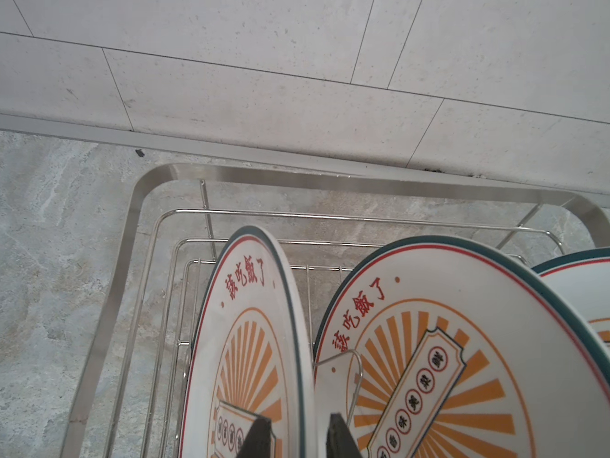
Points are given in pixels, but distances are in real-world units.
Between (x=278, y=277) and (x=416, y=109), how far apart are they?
299 mm

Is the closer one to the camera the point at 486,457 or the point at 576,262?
the point at 486,457

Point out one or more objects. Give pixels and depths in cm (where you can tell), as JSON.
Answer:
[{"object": "back wall", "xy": [296, 58], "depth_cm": 30.1}, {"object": "dish rack", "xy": [134, 210]}, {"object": "end plate", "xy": [248, 343], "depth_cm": 14.8}]

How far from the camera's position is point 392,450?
16.1cm

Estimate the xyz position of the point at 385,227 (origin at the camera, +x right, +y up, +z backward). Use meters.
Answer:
(0.082, -0.001, -0.326)

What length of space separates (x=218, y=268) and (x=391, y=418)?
13.0 cm

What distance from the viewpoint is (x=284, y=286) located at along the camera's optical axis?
9.7 centimetres

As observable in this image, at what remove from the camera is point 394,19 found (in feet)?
0.903

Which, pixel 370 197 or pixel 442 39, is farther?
pixel 370 197

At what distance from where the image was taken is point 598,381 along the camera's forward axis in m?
0.091

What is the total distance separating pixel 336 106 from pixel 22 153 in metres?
0.324

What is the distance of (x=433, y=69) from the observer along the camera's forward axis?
1.011ft

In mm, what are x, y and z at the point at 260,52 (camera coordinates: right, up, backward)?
(-43, 150, -297)

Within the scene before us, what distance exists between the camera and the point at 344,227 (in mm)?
319

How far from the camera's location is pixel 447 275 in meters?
0.149

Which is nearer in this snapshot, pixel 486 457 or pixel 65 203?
pixel 486 457

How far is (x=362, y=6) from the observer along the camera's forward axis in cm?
26.8

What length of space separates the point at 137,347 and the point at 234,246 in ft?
0.456
